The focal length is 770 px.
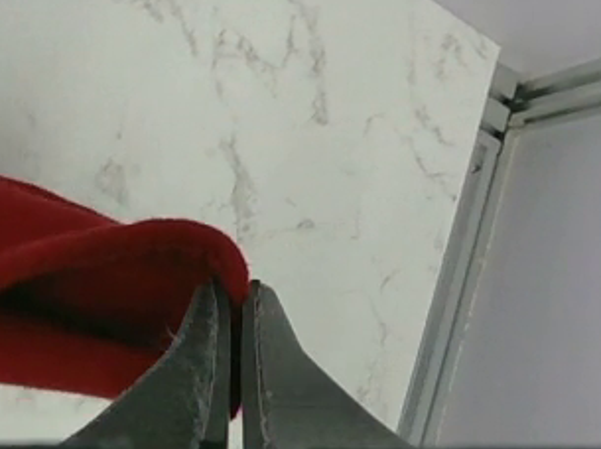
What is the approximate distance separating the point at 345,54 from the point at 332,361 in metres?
0.205

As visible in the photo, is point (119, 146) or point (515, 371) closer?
point (119, 146)

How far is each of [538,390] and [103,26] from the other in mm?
367

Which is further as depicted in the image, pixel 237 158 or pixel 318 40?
pixel 318 40

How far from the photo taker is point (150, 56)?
44.9 centimetres

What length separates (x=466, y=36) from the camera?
1.909 ft

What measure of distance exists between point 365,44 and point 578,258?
210 mm

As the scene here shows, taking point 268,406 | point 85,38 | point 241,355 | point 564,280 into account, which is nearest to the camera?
point 268,406

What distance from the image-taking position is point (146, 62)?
17.60 inches

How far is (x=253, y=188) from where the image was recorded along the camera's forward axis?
18.80 inches

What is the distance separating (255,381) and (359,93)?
444 mm

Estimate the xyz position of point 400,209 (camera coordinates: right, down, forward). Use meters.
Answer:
(0.068, -0.011, 0.537)

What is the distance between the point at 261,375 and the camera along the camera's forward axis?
0.324ft

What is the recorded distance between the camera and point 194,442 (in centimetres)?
7.7

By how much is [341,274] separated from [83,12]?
22.9cm

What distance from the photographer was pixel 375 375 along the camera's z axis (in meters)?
0.516

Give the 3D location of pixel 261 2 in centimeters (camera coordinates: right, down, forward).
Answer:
(-2.6, -14.3, 49.1)

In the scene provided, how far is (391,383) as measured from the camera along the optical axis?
52.2cm

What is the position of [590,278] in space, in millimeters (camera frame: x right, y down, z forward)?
(195, 36, 535)

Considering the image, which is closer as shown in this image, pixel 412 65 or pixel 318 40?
pixel 318 40

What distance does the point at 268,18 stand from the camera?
19.39 inches

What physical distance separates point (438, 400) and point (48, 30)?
371mm

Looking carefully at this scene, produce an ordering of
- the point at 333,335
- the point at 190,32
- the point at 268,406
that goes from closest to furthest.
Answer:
the point at 268,406, the point at 190,32, the point at 333,335
